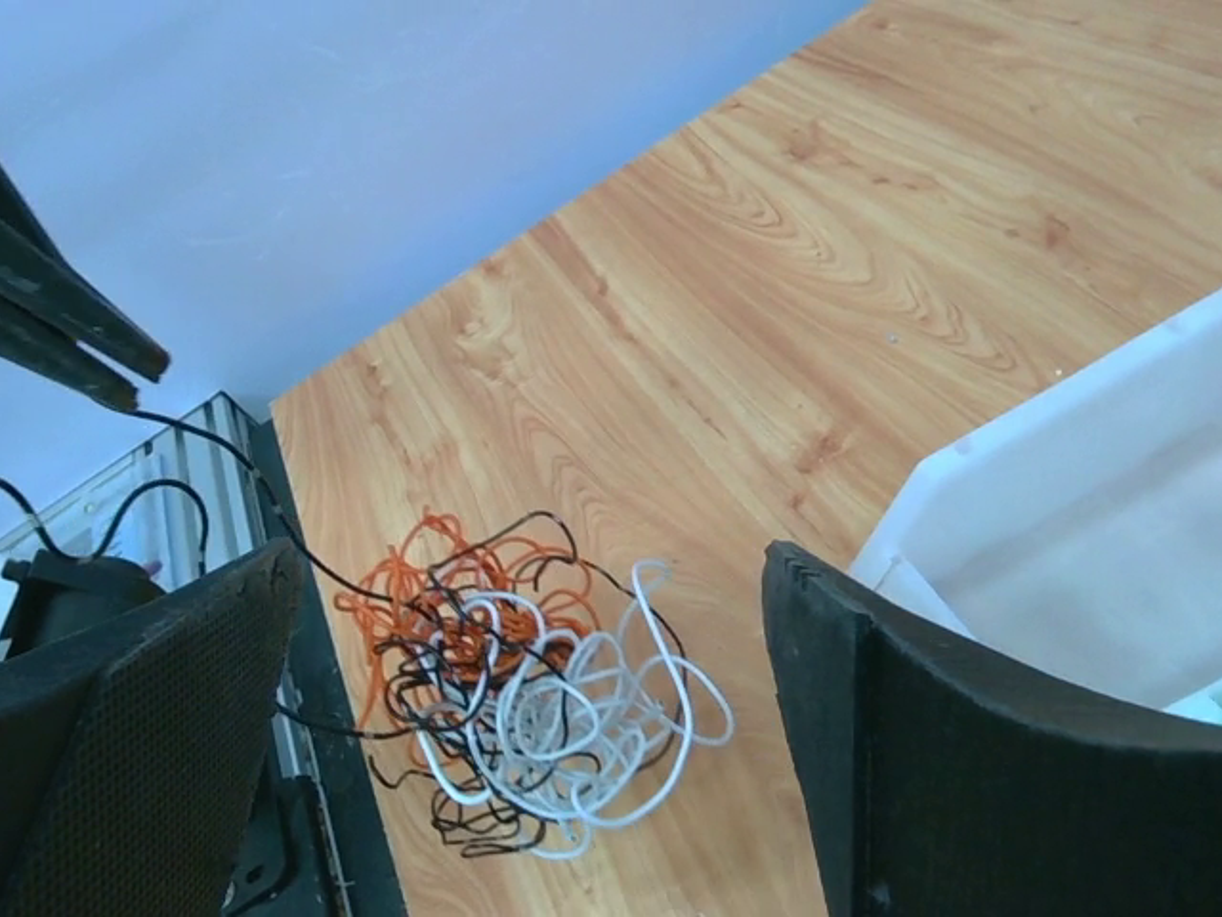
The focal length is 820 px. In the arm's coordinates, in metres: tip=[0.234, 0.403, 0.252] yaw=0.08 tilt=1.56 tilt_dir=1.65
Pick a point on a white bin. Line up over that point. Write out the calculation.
White bin: at (1131, 535)
Spot straight below the gripper: (773, 866)
Offset right in the image ≈ 0.168 m
Offset up in the image ≈ 0.110 m
Image right, in the arm's axes = (cos(yaw), sin(yaw)) = (cos(0.08), sin(0.08)) = (0.997, 0.080)
Image up, in the arm's axes = (-sin(yaw), cos(yaw)) = (-0.080, 0.997)
Move = offset right * image right + offset up * image up = 0.168 * (0.997, 0.080) + 0.110 * (-0.080, 0.997) = (0.159, 0.123) m
New position = tip + move = (0.234, 0.403) + (0.159, 0.123) = (0.393, 0.526) m
Length of the move = sqrt(0.159^2 + 0.123^2) = 0.201 m
Already lined up (within 0.02 m)? 0.201 >= 0.02, so no
